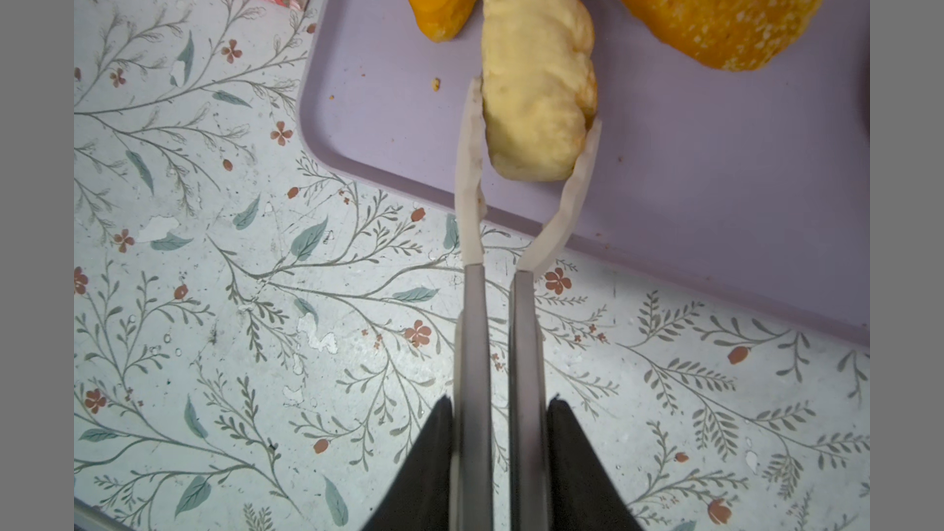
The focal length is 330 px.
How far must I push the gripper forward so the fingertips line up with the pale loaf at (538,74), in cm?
approximately 7.9 centimetres
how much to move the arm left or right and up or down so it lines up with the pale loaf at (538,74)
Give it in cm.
right 1.5 centimetres, up 8.1 centimetres
